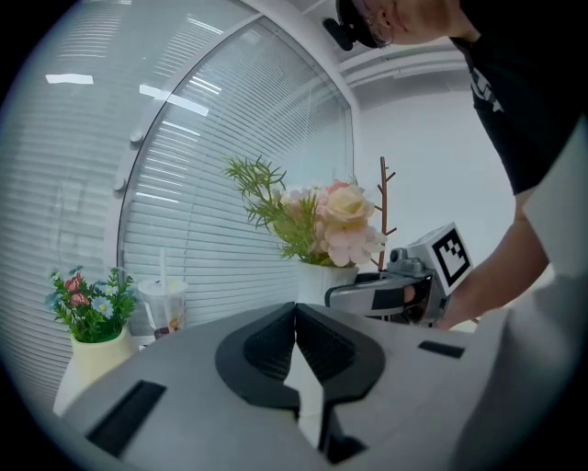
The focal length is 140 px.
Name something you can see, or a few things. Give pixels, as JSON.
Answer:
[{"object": "flowers", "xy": [332, 216]}]

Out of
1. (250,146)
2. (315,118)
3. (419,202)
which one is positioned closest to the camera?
(250,146)

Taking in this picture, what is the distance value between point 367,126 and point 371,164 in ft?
1.726

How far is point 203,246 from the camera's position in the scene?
33.3cm

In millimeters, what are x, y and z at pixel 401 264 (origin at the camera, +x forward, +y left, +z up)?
(158, -145, -40)

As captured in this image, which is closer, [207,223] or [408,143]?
[207,223]

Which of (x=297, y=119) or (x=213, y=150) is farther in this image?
(x=297, y=119)

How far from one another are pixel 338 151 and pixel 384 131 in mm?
786

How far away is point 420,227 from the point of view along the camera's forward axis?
81.4 cm

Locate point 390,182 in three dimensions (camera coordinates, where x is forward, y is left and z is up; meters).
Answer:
(0.994, -0.804, 0.444)

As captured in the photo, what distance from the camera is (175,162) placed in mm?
260

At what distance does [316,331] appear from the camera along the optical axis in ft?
0.256

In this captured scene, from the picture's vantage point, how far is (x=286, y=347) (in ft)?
0.289

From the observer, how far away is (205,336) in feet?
0.172

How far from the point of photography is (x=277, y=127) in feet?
1.572

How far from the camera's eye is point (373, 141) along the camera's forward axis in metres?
1.119

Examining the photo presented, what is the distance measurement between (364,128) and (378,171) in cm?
60.6

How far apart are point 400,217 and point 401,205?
0.324 ft
